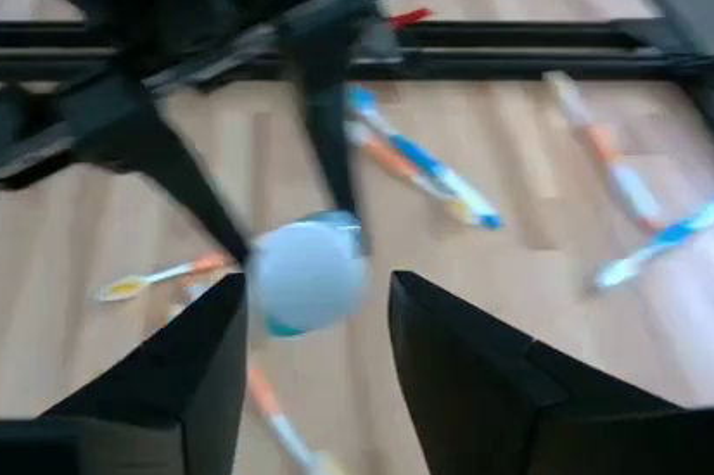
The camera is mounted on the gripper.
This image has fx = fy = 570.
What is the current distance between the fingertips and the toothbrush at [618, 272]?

approximately 0.380 m

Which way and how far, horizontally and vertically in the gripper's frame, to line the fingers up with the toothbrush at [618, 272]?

0.237 m to the right, 0.130 m down

